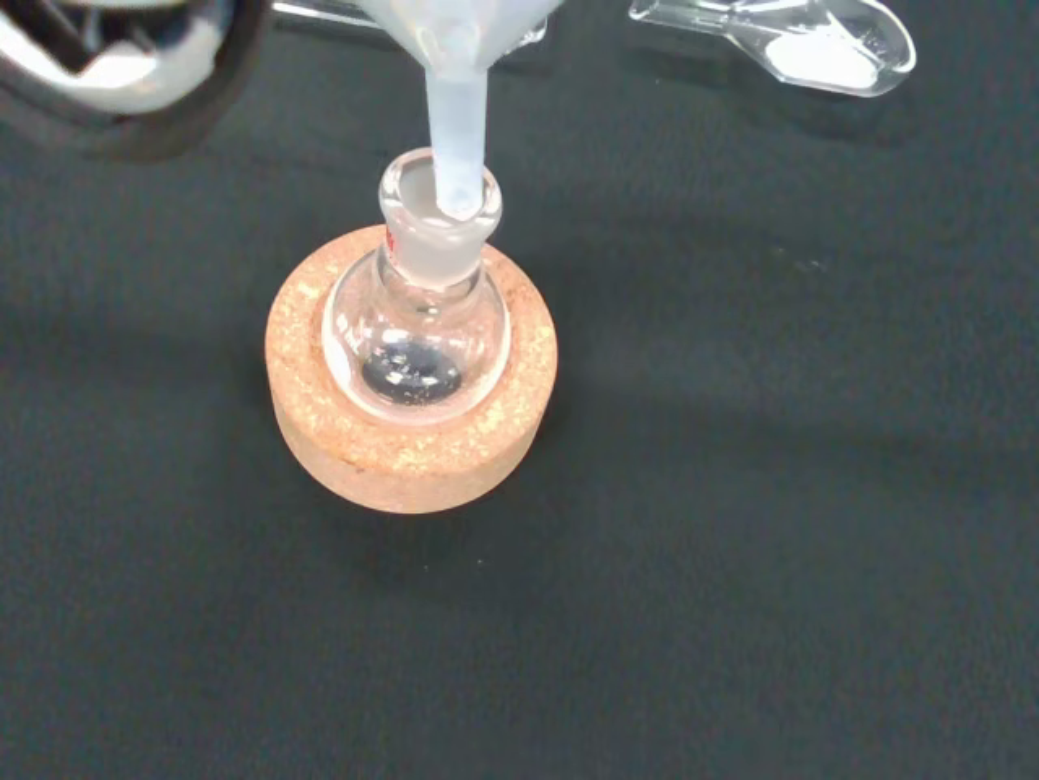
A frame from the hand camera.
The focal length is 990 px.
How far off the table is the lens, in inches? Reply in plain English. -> The camera is at 10.4 in.
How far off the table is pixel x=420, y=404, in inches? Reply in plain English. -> It's 1.3 in up.
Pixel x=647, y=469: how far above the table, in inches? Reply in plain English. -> It's 0.0 in up.
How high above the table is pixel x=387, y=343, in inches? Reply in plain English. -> It's 1.7 in up.
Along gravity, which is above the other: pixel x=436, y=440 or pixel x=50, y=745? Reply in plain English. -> It's pixel x=436, y=440.
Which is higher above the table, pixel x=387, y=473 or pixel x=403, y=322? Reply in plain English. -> Pixel x=403, y=322 is higher.
